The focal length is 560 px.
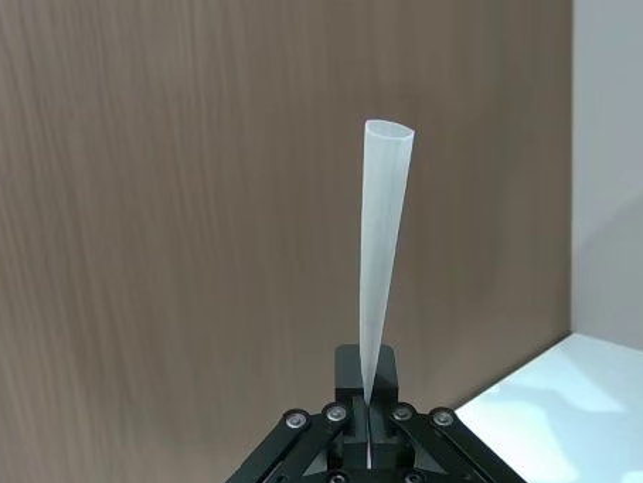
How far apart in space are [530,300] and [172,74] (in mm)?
493

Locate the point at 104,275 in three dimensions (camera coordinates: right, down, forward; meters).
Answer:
(-0.133, 0.021, 0.346)

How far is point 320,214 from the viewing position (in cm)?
44.5

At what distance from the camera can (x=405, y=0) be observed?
463 mm

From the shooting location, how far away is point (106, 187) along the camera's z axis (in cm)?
34.0

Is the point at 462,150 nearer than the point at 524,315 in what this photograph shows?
Yes

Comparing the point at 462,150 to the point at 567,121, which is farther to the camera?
the point at 567,121

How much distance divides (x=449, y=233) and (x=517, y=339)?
19.6cm

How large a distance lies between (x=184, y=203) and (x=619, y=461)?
1.435 ft

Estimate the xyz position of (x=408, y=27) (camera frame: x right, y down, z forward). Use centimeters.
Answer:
(7.4, -18.2, 47.0)

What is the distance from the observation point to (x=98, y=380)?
1.159 ft

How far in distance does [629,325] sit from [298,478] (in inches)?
26.08

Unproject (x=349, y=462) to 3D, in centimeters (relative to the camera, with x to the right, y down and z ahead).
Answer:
(0.8, 6.2, 15.5)

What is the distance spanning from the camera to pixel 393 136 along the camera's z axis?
0.400 feet

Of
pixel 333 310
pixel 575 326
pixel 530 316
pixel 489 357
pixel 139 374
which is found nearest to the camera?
pixel 139 374

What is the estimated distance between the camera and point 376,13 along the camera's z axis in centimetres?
44.6

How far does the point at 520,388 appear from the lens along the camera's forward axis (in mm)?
617

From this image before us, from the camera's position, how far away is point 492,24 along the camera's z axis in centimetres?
53.6

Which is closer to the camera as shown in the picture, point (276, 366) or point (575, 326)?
point (276, 366)

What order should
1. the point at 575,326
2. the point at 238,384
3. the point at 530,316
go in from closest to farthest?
the point at 238,384
the point at 530,316
the point at 575,326

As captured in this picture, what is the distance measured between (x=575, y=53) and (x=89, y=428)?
61.9 centimetres

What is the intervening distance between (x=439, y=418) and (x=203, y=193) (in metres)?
0.266

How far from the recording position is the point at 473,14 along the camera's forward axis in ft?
1.698
